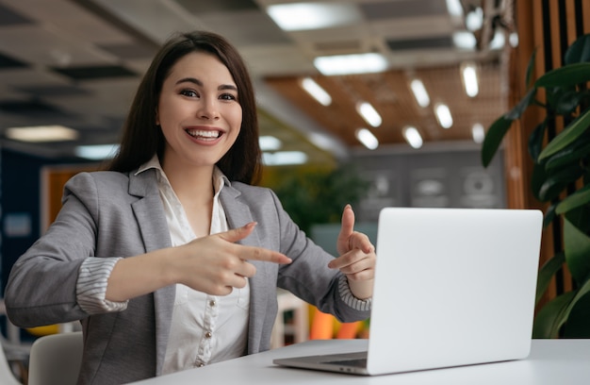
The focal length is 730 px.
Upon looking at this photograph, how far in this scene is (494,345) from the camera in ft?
4.22

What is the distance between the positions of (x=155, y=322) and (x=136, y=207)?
0.29 meters

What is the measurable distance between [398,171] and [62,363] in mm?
15934

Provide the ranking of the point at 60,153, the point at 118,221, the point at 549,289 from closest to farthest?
1. the point at 118,221
2. the point at 549,289
3. the point at 60,153

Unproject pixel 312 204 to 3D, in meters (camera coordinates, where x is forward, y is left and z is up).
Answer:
(10.49, -0.25, -0.17)

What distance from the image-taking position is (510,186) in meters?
8.26

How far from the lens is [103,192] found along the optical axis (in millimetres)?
1690

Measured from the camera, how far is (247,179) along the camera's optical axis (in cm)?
208

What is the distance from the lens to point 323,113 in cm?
1261

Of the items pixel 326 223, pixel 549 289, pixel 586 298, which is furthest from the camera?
pixel 326 223

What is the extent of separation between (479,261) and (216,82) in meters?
0.88

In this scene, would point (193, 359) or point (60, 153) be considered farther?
point (60, 153)

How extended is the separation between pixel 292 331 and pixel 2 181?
9017 millimetres

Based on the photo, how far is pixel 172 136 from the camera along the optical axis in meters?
1.82

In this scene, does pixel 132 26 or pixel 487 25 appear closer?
pixel 487 25

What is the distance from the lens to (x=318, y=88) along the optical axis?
34.2 ft

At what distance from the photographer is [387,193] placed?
1739cm

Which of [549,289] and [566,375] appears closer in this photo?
[566,375]

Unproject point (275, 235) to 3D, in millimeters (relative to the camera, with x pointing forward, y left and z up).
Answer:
(1941, 52, -115)

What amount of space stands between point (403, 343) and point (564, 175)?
4.44 ft

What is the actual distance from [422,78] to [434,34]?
225 cm

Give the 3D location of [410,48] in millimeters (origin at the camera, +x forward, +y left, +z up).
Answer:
(8273, -1315, 1636)

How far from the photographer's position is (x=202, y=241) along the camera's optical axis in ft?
3.92
